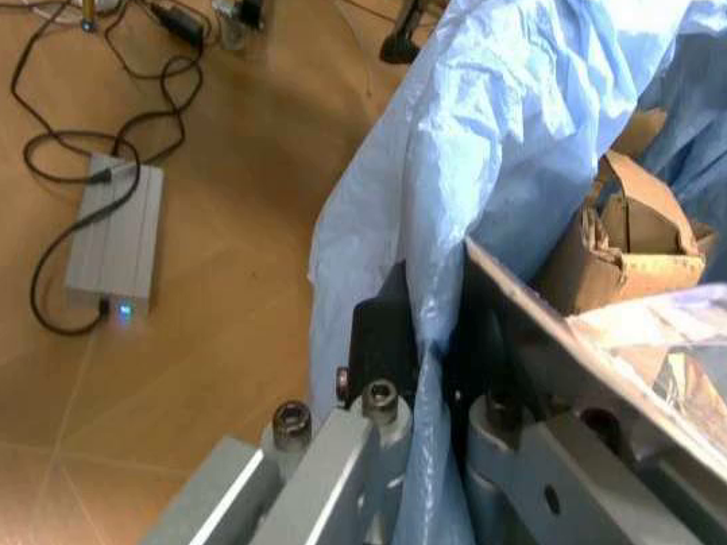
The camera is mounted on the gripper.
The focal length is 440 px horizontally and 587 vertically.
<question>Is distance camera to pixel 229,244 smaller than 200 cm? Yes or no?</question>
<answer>Yes</answer>
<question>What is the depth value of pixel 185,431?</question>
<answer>Approx. 75.7 cm</answer>
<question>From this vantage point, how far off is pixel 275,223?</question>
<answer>Approx. 104.1 cm</answer>
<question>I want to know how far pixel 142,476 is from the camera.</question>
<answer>Approx. 69.8 cm</answer>
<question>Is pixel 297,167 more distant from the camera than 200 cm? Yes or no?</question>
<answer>No</answer>
